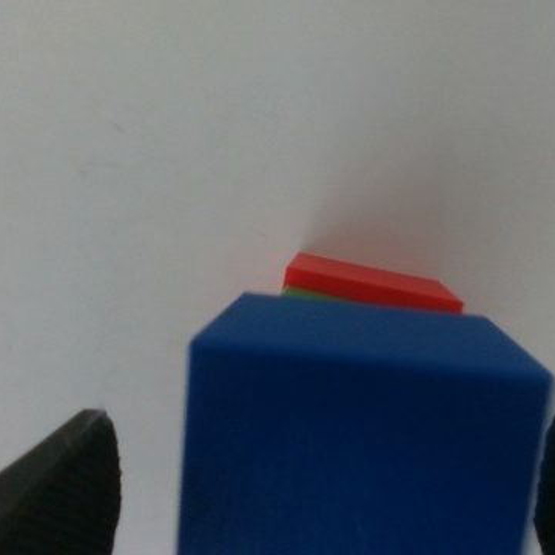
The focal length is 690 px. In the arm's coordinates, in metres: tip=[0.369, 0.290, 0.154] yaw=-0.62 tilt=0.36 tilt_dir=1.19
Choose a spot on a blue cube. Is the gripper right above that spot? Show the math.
Blue cube: at (367, 407)
Spot straight below the gripper: (322, 468)
Gap right in the image ≈ 0.007 m
Gap up in the image ≈ 0.010 m
Image right, in the arm's axes = (cos(yaw), sin(yaw)) = (cos(-0.62), sin(-0.62)) = (0.814, -0.581)
Image up, in the arm's axes = (-sin(yaw), cos(yaw)) = (0.581, 0.814)
Move = gap right × image right + gap up × image up = 0.007 × (0.814, -0.581) + 0.010 × (0.581, 0.814) = (0.012, 0.004) m
New position = tip + move = (0.369, 0.290) + (0.012, 0.004) = (0.381, 0.294) m
Distance to move = √(0.012² + 0.004²) = 0.013 m
Lined up (within 0.02 m)? 0.013 < 0.02, so yes
